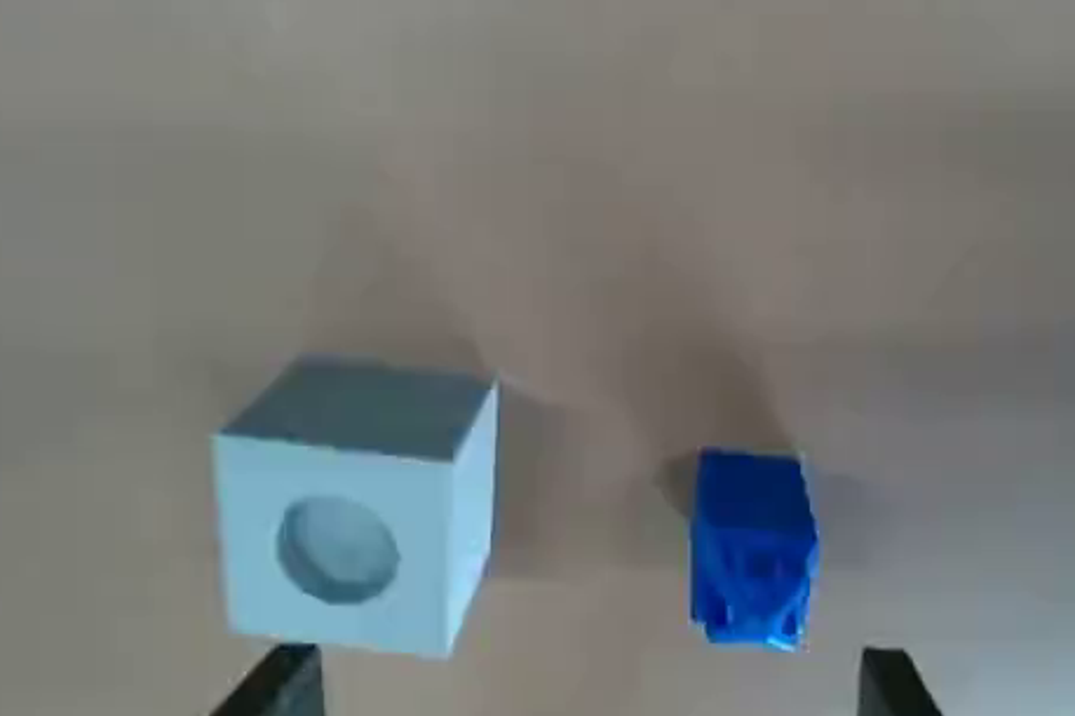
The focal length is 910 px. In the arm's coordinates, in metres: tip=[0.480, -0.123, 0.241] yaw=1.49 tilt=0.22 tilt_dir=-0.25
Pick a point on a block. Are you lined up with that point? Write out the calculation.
Block: at (355, 470)
Where the gripper would land: (655, 290)
Offset right in the image ≈ -0.109 m
Offset up in the image ≈ -0.050 m
Image right, in the arm's axes = (cos(yaw), sin(yaw)) = (cos(1.49), sin(1.49)) = (0.081, 0.997)
Image up, in the arm's axes = (-sin(yaw), cos(yaw)) = (-0.997, 0.081)
Move = offset right · image right + offset up · image up = -0.109 · (0.081, 0.997) + (-0.050) · (-0.997, 0.081) = (0.041, -0.113) m
New position = tip + move = (0.480, -0.123) + (0.041, -0.113) = (0.521, -0.236) m
Distance to move = √(0.041² + (-0.113)²) = 0.120 m
Lined up (within 0.02 m)? 0.120 ≥ 0.02, so no
